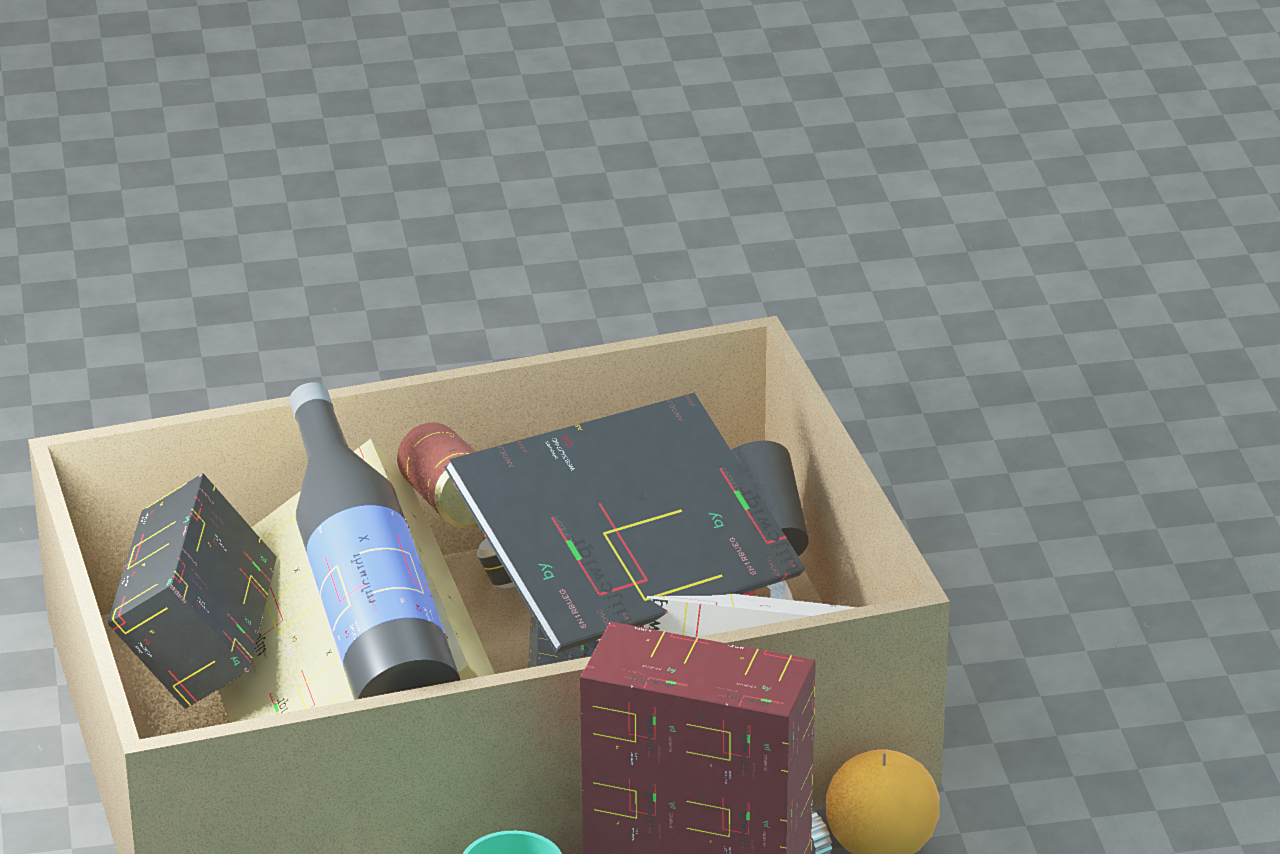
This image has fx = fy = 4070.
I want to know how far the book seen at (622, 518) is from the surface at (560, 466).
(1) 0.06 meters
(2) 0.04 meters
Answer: (1)
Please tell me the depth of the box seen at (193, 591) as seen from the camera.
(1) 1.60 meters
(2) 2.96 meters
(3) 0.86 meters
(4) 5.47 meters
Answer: (2)
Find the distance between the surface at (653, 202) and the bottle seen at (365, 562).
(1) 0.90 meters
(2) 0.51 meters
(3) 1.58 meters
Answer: (1)
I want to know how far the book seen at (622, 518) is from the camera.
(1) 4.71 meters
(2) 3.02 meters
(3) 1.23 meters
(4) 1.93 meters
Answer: (2)
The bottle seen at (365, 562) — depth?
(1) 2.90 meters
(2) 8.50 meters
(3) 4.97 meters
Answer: (1)
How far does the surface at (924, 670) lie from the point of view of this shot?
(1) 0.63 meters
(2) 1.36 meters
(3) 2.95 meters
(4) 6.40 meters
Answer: (3)
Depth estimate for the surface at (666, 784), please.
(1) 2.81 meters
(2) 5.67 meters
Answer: (1)
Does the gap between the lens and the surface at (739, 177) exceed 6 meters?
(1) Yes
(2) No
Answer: (2)
